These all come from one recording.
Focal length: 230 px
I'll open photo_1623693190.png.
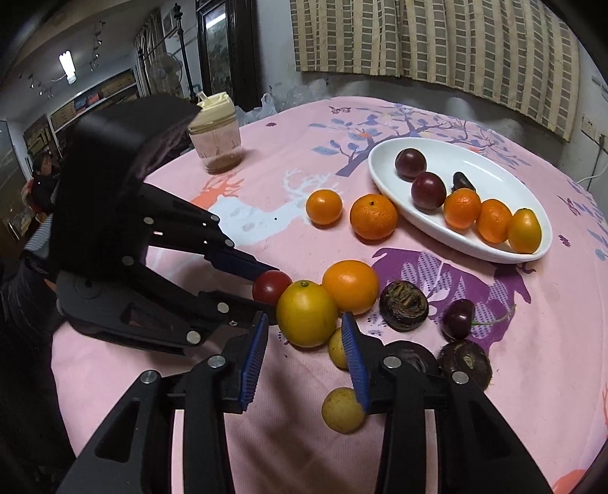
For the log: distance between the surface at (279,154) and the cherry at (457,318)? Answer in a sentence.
I get 0.341 meters.
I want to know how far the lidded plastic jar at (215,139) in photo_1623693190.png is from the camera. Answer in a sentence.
I'd estimate 0.298 meters.
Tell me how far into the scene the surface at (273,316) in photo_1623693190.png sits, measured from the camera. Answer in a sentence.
It's roughly 0.152 meters from the lens.
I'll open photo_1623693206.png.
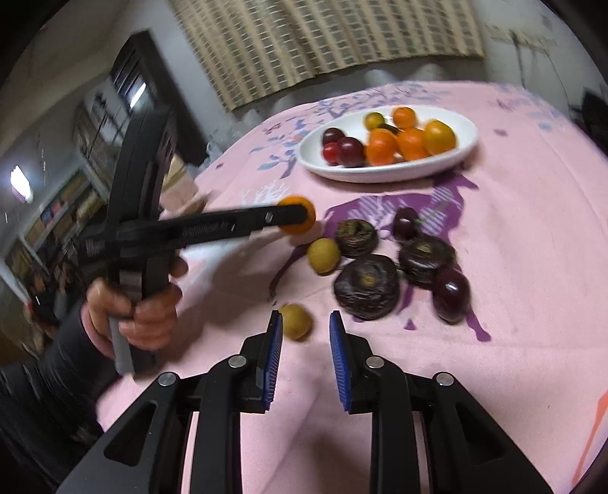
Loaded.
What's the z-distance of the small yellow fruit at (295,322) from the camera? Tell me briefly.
0.147 meters from the camera.
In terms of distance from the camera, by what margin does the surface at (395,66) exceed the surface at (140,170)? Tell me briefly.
0.625 meters more distance.
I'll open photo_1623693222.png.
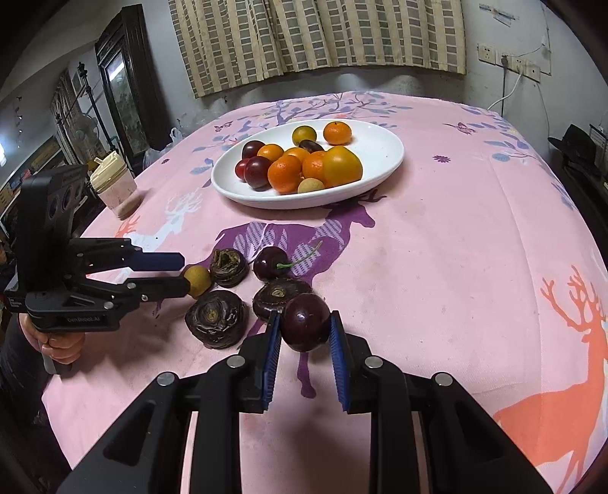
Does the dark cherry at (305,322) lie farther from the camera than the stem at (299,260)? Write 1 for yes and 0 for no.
0
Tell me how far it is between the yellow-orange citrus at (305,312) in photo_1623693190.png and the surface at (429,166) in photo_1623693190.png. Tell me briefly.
0.293 meters or so.
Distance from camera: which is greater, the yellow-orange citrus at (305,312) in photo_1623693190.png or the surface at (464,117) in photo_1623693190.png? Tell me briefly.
the surface at (464,117) in photo_1623693190.png
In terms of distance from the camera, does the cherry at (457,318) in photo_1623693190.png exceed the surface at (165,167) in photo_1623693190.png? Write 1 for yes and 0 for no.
0
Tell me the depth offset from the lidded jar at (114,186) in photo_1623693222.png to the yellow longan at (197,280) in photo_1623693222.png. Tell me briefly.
Roughly -0.119 meters.
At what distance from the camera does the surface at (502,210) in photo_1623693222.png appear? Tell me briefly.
Approximately 0.180 meters.
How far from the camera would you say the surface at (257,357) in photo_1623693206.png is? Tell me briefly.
Somewhere near 0.082 meters.
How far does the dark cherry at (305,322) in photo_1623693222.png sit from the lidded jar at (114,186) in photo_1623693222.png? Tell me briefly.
Best guess: 0.432 meters.
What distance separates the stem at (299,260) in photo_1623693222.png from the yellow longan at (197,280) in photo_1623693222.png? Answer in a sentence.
The distance is about 0.090 meters.
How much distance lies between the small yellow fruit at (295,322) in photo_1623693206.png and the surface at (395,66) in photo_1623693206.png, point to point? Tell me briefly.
Approximately 1.168 meters.
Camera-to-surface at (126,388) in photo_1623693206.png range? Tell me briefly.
Close to 0.176 meters.
